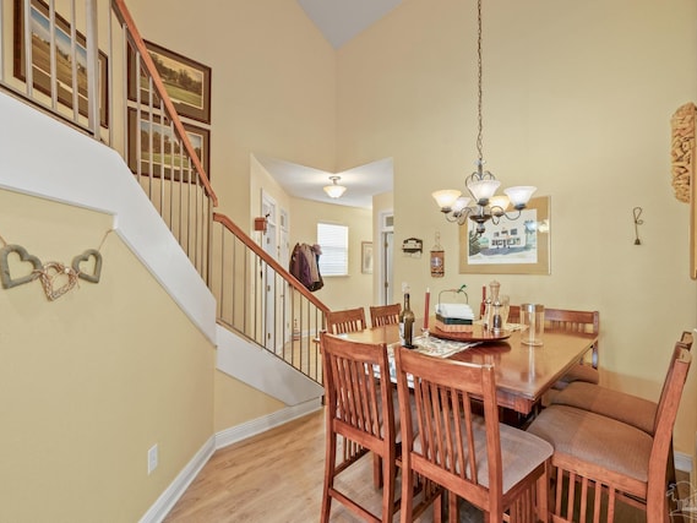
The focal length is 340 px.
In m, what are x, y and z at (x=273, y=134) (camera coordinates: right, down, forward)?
(-0.88, -1.50, 3.95)

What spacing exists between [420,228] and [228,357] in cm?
237

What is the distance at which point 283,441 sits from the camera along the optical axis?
255 cm

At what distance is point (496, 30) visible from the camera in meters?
3.19

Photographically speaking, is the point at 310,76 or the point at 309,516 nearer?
the point at 309,516

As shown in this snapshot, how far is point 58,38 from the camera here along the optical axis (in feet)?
7.76

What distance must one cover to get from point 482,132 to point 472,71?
0.65m

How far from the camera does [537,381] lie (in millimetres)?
1387

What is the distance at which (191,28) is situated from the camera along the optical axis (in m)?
3.30

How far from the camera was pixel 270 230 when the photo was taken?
470 centimetres

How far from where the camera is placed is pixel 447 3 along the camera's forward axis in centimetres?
356

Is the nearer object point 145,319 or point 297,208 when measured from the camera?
point 145,319

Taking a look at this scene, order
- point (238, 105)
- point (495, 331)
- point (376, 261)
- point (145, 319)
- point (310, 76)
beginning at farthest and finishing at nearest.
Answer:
1. point (376, 261)
2. point (310, 76)
3. point (238, 105)
4. point (495, 331)
5. point (145, 319)

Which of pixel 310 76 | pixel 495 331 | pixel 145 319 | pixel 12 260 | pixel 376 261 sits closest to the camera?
pixel 12 260

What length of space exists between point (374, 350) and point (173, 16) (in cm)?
368

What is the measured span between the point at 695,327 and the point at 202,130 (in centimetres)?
430

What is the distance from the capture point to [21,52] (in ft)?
6.77

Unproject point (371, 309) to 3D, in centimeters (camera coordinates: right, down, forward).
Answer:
(19, 39, 276)

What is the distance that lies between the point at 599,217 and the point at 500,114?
126cm

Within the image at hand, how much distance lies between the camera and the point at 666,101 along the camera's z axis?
2.37m

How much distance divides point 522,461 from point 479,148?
2.72 m

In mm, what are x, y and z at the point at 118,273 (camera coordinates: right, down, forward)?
(-1015, 54, 1464)

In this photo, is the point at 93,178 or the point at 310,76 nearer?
the point at 93,178
